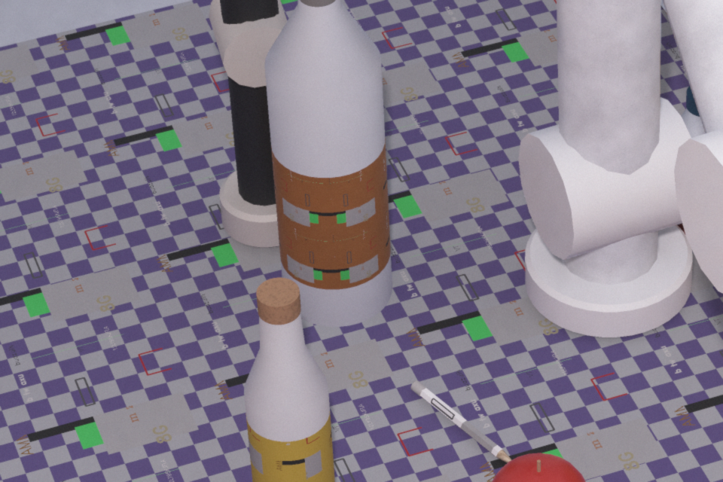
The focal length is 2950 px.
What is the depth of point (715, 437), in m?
2.23
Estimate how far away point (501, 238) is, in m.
2.42
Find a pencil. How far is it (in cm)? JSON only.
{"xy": [459, 421], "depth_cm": 224.8}
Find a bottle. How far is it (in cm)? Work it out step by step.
Location: (286, 395)
Opposite edges: (245, 384), (325, 378)
Span in pixels = sqrt((325 - 245)**2 + (384 - 378)**2) = 80 px
Real span ~ 5.7 cm
Depth = focal length * real span / span in pixels = 2950 * 5.7 / 80 = 210.2 cm
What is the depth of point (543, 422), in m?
2.25
